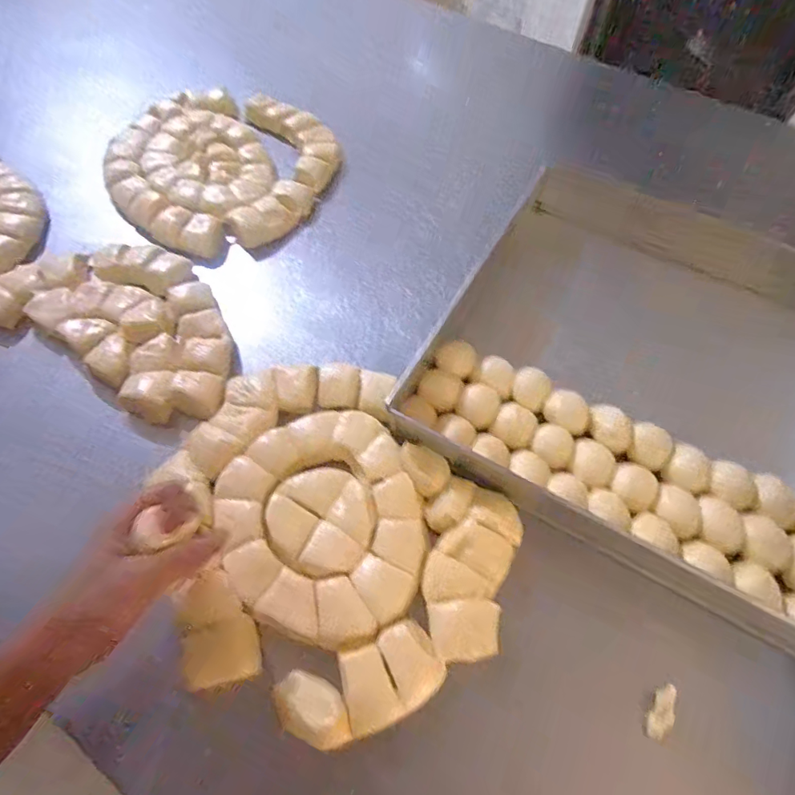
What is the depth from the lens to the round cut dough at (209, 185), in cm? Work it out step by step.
Opposite edges: (102, 167), (341, 167)
Physical span parallel to the image plane ~ 32.4 cm
Span in the image = 341 - 102 = 239 px
Focal length ~ 470 px
Distance from the camera = focal length * physical span / span in the image = 470 * 32.4 / 239 = 63.7 cm
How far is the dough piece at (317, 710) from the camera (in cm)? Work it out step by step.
Opposite edges: (312, 673), (312, 746)
Physical span parallel to the image plane ~ 5.1 cm
Span in the image = 746 - 673 = 73 px
Distance from the camera = focal length * physical span / span in the image = 470 * 5.1 / 73 = 32.8 cm
